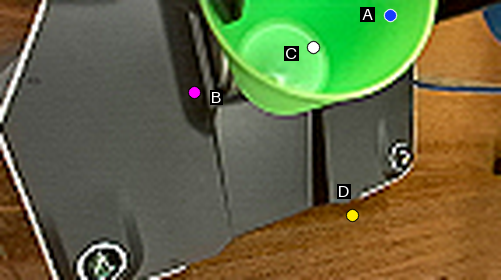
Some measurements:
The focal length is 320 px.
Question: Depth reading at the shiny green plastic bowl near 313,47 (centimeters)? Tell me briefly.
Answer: It's about 18.1 cm away.

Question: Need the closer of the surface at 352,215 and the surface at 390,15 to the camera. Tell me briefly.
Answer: The surface at 390,15 is closest.

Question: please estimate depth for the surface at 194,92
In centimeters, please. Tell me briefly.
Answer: Approximately 41.7 cm.

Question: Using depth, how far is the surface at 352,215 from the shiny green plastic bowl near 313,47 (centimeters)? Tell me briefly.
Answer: Estimated: 78.1 cm.

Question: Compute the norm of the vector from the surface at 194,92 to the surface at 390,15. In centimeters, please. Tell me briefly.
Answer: Close to 31.0 cm.

